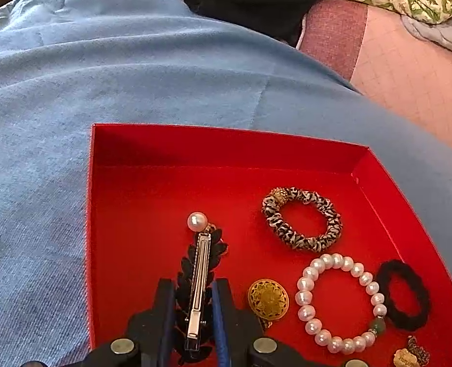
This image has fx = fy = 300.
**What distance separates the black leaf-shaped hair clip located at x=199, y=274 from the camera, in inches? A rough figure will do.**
5 in

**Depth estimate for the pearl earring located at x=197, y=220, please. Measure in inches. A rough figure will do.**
7 in

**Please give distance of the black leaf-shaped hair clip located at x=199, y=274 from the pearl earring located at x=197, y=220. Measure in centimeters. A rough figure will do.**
5 cm

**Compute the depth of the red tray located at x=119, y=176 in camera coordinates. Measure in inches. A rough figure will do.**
7 in

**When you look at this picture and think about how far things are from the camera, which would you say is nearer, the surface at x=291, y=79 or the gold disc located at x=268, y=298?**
the gold disc located at x=268, y=298

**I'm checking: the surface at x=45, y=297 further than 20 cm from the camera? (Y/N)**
N

